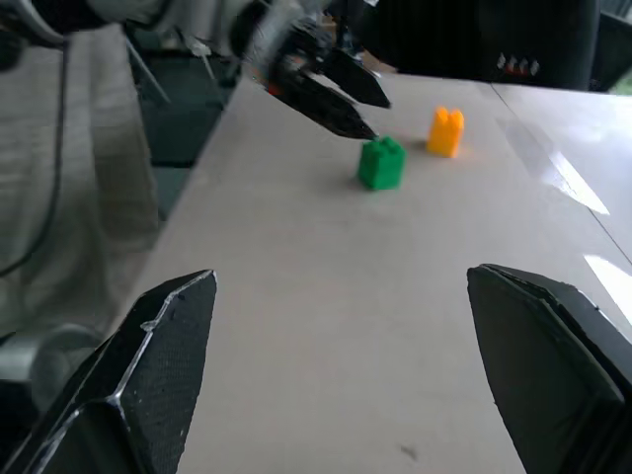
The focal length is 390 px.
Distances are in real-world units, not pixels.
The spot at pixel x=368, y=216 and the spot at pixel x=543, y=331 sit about 10 in from each other.
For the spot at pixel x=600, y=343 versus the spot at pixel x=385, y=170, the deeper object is the spot at pixel x=385, y=170.
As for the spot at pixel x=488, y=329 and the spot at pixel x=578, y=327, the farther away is the spot at pixel x=488, y=329.
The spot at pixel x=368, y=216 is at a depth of 13 in.
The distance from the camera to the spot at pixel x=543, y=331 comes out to 3 in.
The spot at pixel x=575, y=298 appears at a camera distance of 3 in.
